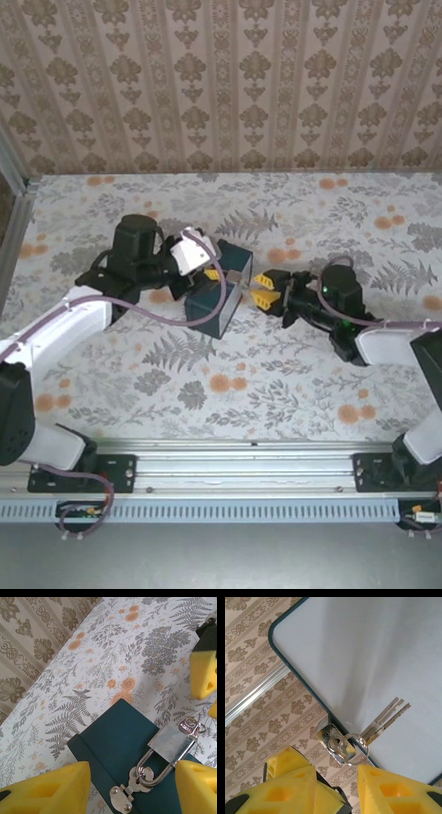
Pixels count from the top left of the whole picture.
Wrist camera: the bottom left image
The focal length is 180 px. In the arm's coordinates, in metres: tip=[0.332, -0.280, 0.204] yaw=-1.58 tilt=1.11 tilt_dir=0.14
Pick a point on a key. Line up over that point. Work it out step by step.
Key: pixel (188, 728)
Going straight down, the gripper lands at: (156, 790)
Offset right in the image ~ 0.034 m
Offset up in the image ~ 0.046 m
Image right, in the arm's axes = (cos(yaw), sin(yaw)) = (cos(-1.58), sin(-1.58)) = (-0.009, -1.000)
Image up, in the arm's axes = (-sin(yaw), cos(yaw)) = (1.000, -0.009)
Move = offset right * image right + offset up * image up = 0.034 * (-0.009, -1.000) + 0.046 * (1.000, -0.009) = (0.046, -0.034) m
New position = tip + move = (0.332, -0.280) + (0.046, -0.034) = (0.378, -0.314) m
Distance to move = sqrt(0.046**2 + (-0.034)**2) = 0.057 m
Lined up already (within 0.02 m)? 0.057 >= 0.02, so no
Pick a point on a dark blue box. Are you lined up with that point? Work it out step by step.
Dark blue box: pixel (114, 740)
Going straight down, the gripper lands at: (156, 790)
Offset right in the image ~ -0.035 m
Offset up in the image ~ 0.047 m
Image right, in the arm's axes = (cos(yaw), sin(yaw)) = (cos(-1.58), sin(-1.58)) = (-0.009, -1.000)
Image up, in the arm's axes = (-sin(yaw), cos(yaw)) = (1.000, -0.009)
Move = offset right * image right + offset up * image up = -0.035 * (-0.009, -1.000) + 0.047 * (1.000, -0.009) = (0.047, 0.035) m
New position = tip + move = (0.332, -0.280) + (0.047, 0.035) = (0.379, -0.245) m
Distance to move = sqrt(0.047**2 + 0.035**2) = 0.059 m
Lined up (within 0.02 m)? 0.059 >= 0.02, so no
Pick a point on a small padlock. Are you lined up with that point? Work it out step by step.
Small padlock: pixel (175, 746)
Going straight down, the gripper lands at: (156, 790)
Offset right in the image ~ 0.021 m
Offset up in the image ~ 0.028 m
Image right, in the arm's axes = (cos(yaw), sin(yaw)) = (cos(-1.58), sin(-1.58)) = (-0.009, -1.000)
Image up, in the arm's axes = (-sin(yaw), cos(yaw)) = (1.000, -0.009)
Move = offset right * image right + offset up * image up = 0.021 * (-0.009, -1.000) + 0.028 * (1.000, -0.009) = (0.028, -0.021) m
New position = tip + move = (0.332, -0.280) + (0.028, -0.021) = (0.360, -0.301) m
Distance to move = sqrt(0.028**2 + (-0.021)**2) = 0.035 m
Lined up (within 0.02 m)? 0.035 >= 0.02, so no
